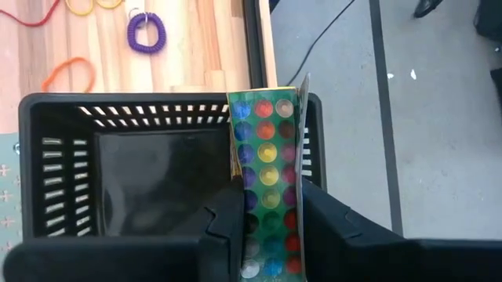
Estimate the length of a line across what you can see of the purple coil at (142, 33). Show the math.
Real size ≈ 4.7 cm
Edges: (127, 33), (165, 33)
Apparent size = 165 − 127 = 38 px
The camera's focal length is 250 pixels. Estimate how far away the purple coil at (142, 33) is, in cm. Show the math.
Depth = focal length × real size / apparent size = 250 × 4.7 / 38 = 30.9 cm
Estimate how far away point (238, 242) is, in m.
0.077
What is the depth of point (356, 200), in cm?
136.1
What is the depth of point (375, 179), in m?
1.403
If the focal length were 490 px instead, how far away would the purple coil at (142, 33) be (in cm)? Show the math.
Depth = focal length × real size / apparent size = 490 × 4.7 / 38 = 60.6 cm
